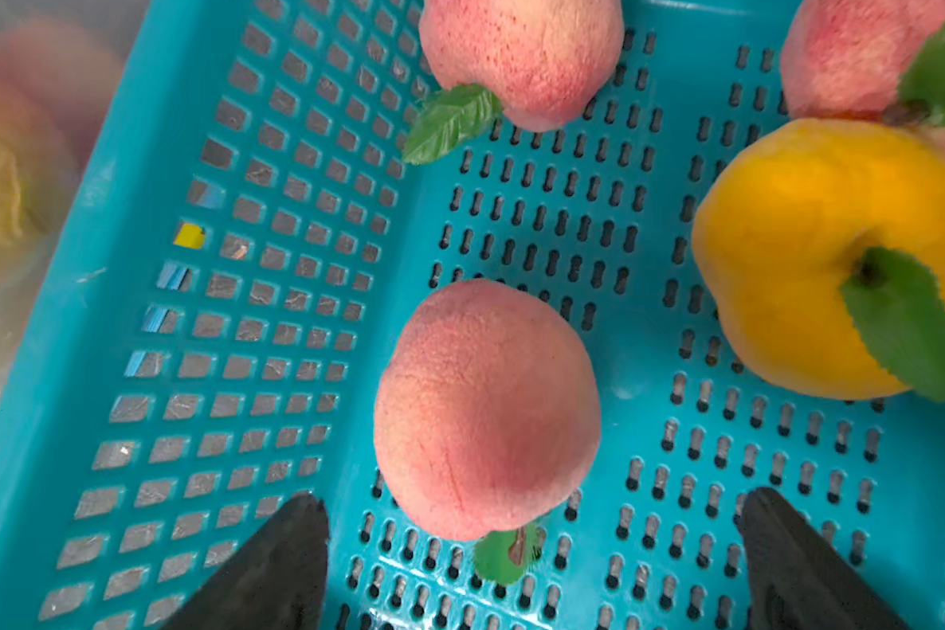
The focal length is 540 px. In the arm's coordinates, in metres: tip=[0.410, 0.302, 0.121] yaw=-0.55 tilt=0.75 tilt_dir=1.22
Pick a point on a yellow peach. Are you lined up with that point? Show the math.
Yellow peach: at (797, 237)
Going straight down, the gripper lands at: (570, 488)
Gap right in the image ≈ 0.061 m
Gap up in the image ≈ 0.061 m
Image right, in the arm's axes = (cos(yaw), sin(yaw)) = (cos(-0.55), sin(-0.55)) = (0.853, -0.523)
Image up, in the arm's axes = (-sin(yaw), cos(yaw)) = (0.523, 0.853)
Move = gap right × image right + gap up × image up = 0.061 × (0.853, -0.523) + 0.061 × (0.523, 0.853) = (0.084, 0.020) m
Target = tip + move = (0.410, 0.302) + (0.084, 0.020) = (0.494, 0.322) m
Distance to move = √(0.084² + 0.020²) = 0.086 m
Lined up (within 0.02 m)? 0.086 ≥ 0.02, so no
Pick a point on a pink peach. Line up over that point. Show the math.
Pink peach: at (485, 411)
Going straight down, the gripper lands at: (570, 488)
Gap right in the image ≈ -0.020 m
Gap up in the image ≈ 0.019 m
Image right, in the arm's axes = (cos(yaw), sin(yaw)) = (cos(-0.55), sin(-0.55)) = (0.853, -0.523)
Image up, in the arm's axes = (-sin(yaw), cos(yaw)) = (0.523, 0.853)
Move = gap right × image right + gap up × image up = -0.020 × (0.853, -0.523) + 0.019 × (0.523, 0.853) = (-0.007, 0.027) m
Target = tip + move = (0.410, 0.302) + (-0.007, 0.027) = (0.403, 0.329) m
Distance to move = √((-0.007)² + 0.027²) = 0.028 m
Lined up before the move (within 0.02 m)? 0.028 ≥ 0.02, so no
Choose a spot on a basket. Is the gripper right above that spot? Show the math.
Basket: at (276, 22)
Going straight down, the gripper lands at: (570, 488)
Gap right in the image ≈ -0.079 m
Gap up in the image ≈ 0.118 m
Image right, in the arm's axes = (cos(yaw), sin(yaw)) = (cos(-0.55), sin(-0.55)) = (0.853, -0.523)
Image up, in the arm's axes = (-sin(yaw), cos(yaw)) = (0.523, 0.853)
Move = gap right × image right + gap up × image up = -0.079 × (0.853, -0.523) + 0.118 × (0.523, 0.853) = (-0.006, 0.142) m
Target = tip + move = (0.410, 0.302) + (-0.006, 0.142) = (0.404, 0.444) m
Distance to move = √((-0.006)² + 0.142²) = 0.142 m
Lined up (within 0.02 m)? 0.142 ≥ 0.02, so no
